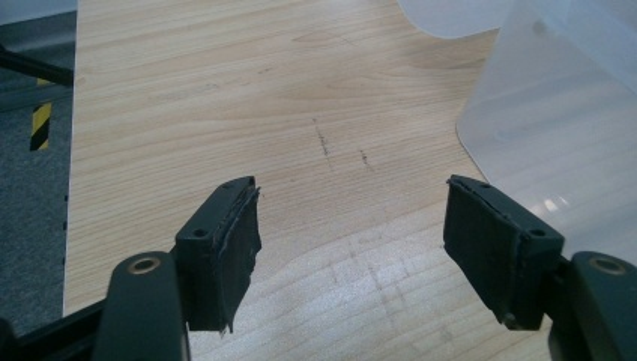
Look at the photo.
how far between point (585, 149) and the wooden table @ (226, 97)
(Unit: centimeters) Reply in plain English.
The wooden table @ (226, 97) lies at a distance from point (585, 149) of about 19.9 centimeters.
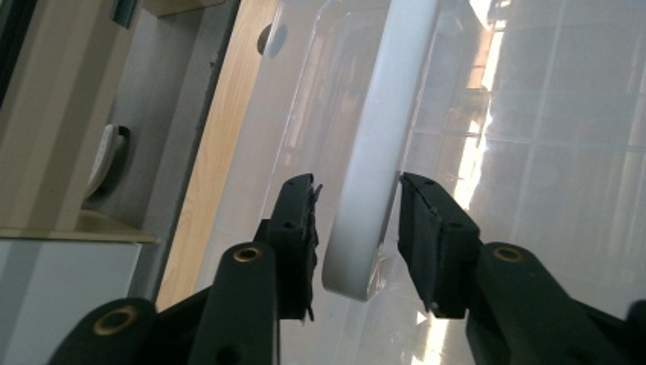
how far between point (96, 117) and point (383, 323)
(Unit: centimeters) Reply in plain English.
Point (383, 323) lies at a distance from point (96, 117) of about 129.2 centimeters.
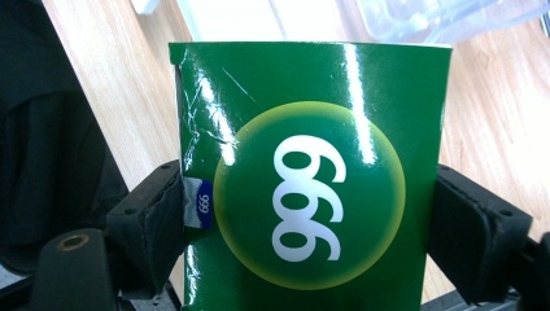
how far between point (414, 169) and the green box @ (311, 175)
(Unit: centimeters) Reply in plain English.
The green box @ (311, 175) lies at a distance from point (414, 169) of about 2.8 centimeters.
